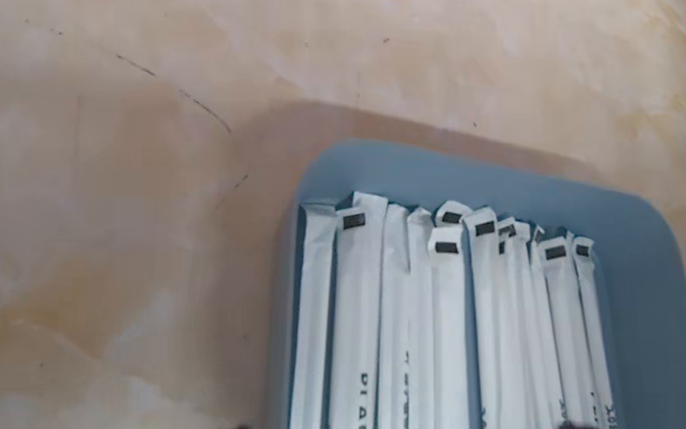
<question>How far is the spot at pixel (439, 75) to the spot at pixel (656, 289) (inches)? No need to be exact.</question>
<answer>about 5 inches</answer>
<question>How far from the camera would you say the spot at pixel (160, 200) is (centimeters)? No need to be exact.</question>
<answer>about 21 centimeters</answer>
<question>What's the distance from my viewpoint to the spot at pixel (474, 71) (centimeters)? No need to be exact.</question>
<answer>about 28 centimeters</answer>
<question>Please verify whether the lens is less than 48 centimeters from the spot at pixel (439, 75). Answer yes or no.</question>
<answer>yes</answer>
